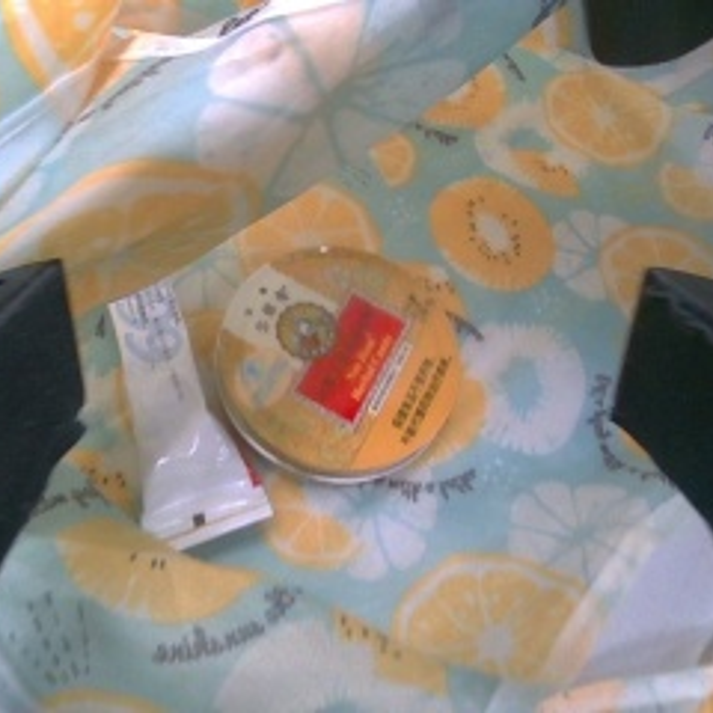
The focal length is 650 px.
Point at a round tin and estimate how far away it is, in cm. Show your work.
Pixel: (340, 363)
Endpoints: (218, 363), (458, 363)
Apparent span = 458 − 218 = 240 px
True span ≈ 6.9 cm
Distance = focal length × true span / apparent span = 650 × 6.9 / 240 = 18.7 cm
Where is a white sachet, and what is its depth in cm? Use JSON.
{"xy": [185, 426], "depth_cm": 17.9}
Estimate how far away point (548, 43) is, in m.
0.281
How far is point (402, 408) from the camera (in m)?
0.180
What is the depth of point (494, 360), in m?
0.217
